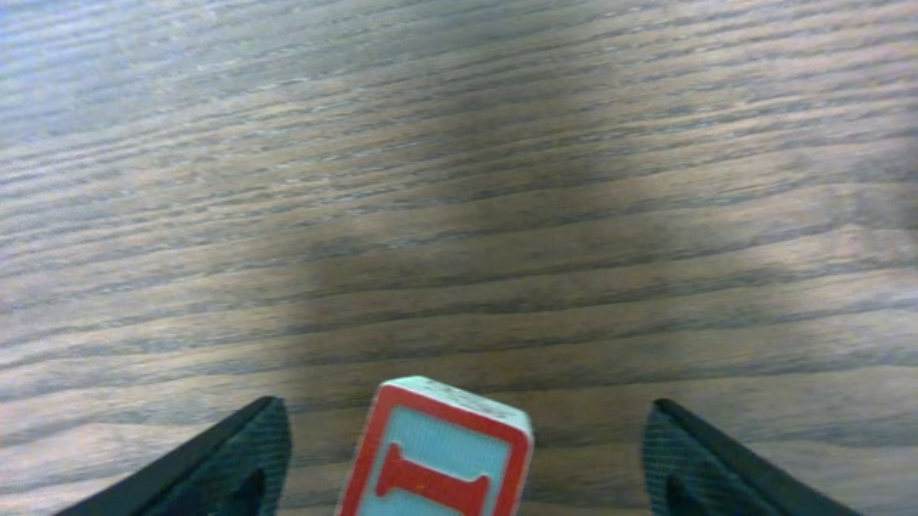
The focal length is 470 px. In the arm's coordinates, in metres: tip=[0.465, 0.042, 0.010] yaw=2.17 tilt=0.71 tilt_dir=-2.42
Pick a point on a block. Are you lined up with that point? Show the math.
Block: pixel (445, 449)
Spot straight below the gripper: (458, 423)
Offset right in the picture ≈ -0.001 m
Offset up in the picture ≈ -0.004 m
Picture right, in the arm's axes = (cos(yaw), sin(yaw)) = (cos(2.17), sin(2.17)) = (-0.564, 0.826)
Picture up, in the arm's axes = (-sin(yaw), cos(yaw)) = (-0.826, -0.564)
Move = offset right × picture right + offset up × picture up = -0.001 × (-0.564, 0.826) + (-0.004) × (-0.826, -0.564) = (0.004, 0.001) m
New position = tip + move = (0.465, 0.042) + (0.004, 0.001) = (0.469, 0.043) m
Distance to move = √(0.004² + 0.001²) = 0.004 m
Lined up (within 0.02 m)? 0.004 < 0.02, so yes
